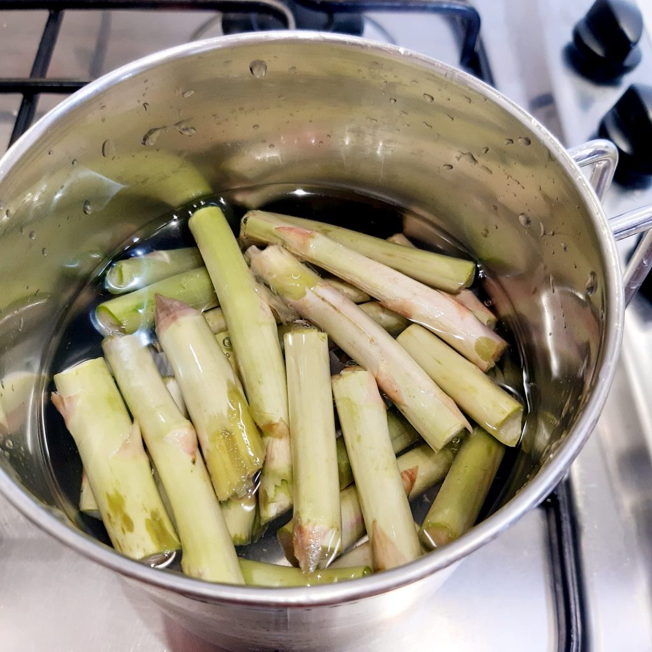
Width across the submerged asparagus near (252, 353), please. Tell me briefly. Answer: Measured across, the submerged asparagus near (252, 353) comes to 0.010 m.
